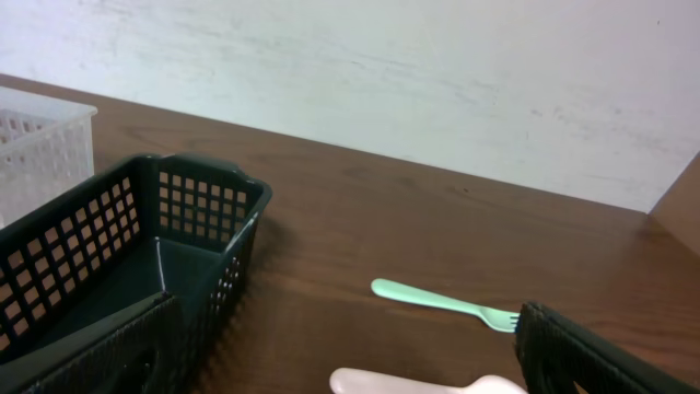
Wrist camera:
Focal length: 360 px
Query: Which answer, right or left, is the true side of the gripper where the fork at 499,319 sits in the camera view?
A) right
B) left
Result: A
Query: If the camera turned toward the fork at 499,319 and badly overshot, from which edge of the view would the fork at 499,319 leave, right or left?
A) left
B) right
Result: A
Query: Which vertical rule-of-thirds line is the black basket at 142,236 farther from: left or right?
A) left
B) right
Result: B
